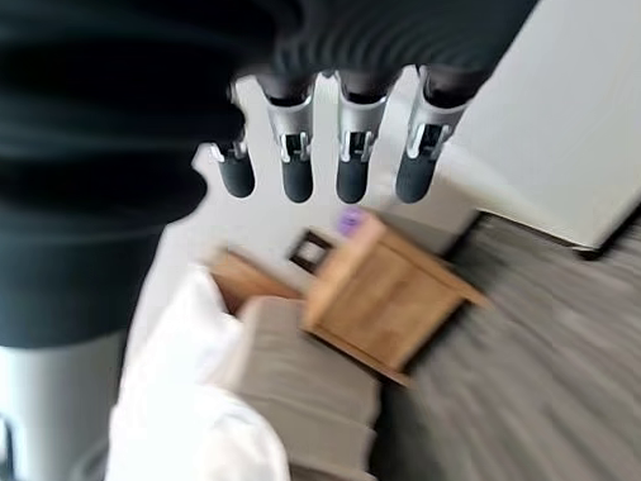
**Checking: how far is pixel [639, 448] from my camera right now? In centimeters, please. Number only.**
65.9

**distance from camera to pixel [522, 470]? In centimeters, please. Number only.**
79.7

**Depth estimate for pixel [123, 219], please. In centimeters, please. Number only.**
6.7

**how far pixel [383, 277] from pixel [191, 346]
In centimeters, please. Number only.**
64.7

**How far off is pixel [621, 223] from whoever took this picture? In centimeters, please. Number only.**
96.4

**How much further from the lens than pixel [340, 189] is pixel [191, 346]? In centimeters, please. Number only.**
105.3

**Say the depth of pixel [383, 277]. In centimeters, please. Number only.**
115.7

